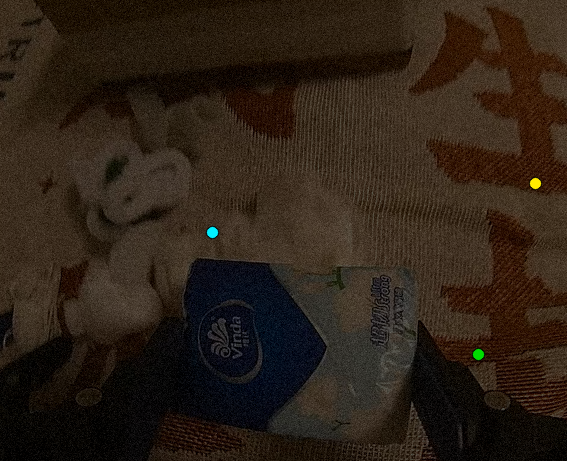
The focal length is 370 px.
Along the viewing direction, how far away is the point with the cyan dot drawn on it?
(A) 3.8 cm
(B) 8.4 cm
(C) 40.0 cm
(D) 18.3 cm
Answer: D
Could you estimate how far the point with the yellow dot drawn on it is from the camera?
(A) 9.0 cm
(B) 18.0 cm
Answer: B
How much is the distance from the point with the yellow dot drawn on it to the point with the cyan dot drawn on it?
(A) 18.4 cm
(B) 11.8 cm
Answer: A
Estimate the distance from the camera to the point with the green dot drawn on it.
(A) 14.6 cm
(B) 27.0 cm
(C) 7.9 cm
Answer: A
